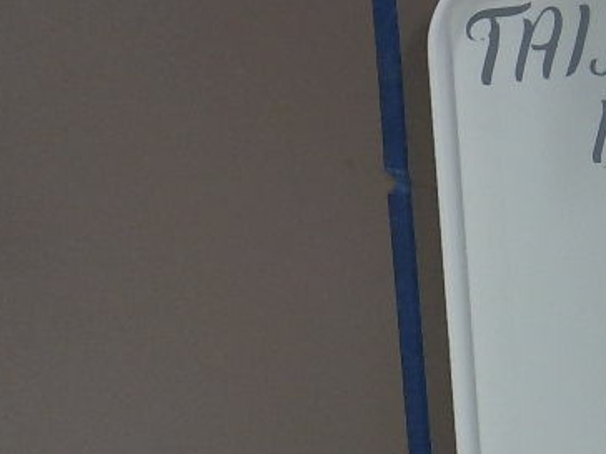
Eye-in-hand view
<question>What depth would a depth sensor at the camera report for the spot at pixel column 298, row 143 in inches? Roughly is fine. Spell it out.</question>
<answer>thirteen inches</answer>
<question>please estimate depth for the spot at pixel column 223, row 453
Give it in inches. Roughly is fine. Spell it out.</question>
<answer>thirteen inches</answer>
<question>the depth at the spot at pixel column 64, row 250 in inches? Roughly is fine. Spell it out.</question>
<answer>thirteen inches</answer>
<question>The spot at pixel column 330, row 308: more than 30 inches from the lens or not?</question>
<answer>no</answer>
